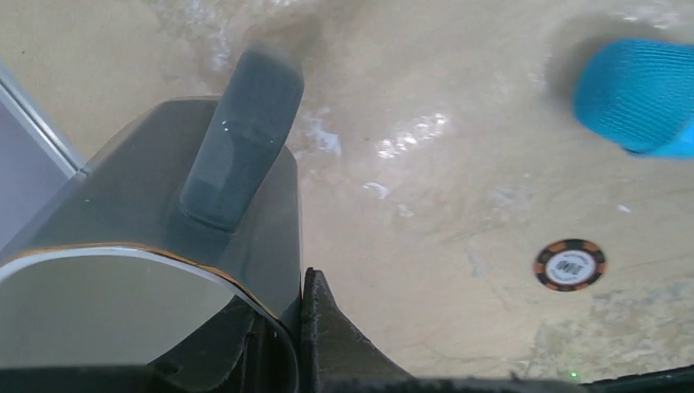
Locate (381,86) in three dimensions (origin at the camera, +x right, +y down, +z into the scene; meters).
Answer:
(0.018, -0.058, 0.243)

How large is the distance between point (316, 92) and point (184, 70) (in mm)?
76

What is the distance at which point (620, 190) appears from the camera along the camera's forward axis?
259 mm

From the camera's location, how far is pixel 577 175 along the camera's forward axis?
0.257m

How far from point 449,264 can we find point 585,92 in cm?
13.5

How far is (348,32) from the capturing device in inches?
9.05

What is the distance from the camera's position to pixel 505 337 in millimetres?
327

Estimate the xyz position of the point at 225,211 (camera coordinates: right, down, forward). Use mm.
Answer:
(-30, 4, 108)

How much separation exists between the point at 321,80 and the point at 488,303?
0.187 meters

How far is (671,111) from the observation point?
0.615ft

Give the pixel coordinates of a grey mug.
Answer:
(145, 228)

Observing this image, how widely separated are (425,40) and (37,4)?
212 mm

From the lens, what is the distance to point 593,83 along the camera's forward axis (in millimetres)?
202

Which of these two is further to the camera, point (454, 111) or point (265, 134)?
point (454, 111)

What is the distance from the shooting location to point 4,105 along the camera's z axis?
29.1cm

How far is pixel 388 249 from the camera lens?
29.9 cm

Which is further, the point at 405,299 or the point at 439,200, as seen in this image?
the point at 405,299

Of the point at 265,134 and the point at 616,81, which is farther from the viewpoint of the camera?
the point at 616,81
